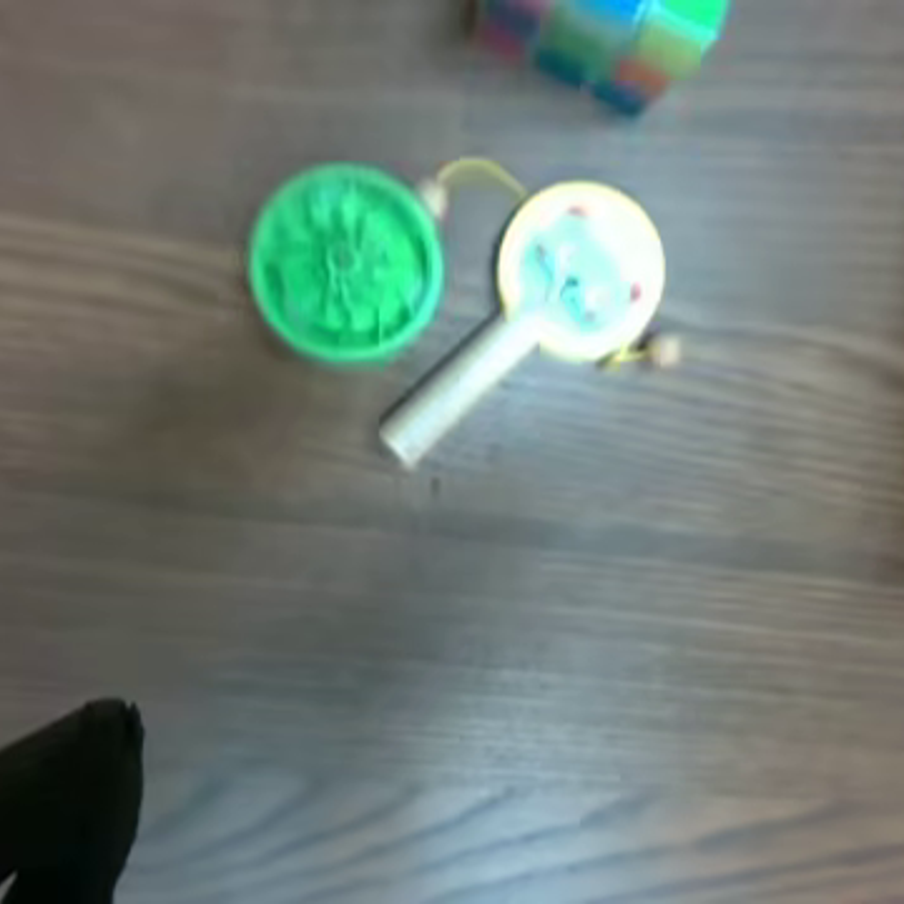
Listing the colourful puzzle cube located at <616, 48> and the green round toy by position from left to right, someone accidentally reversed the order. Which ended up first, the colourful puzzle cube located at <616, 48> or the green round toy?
the colourful puzzle cube
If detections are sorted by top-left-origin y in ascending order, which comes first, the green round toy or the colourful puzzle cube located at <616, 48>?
the colourful puzzle cube
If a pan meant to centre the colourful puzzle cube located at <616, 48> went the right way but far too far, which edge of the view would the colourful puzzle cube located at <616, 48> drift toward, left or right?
left
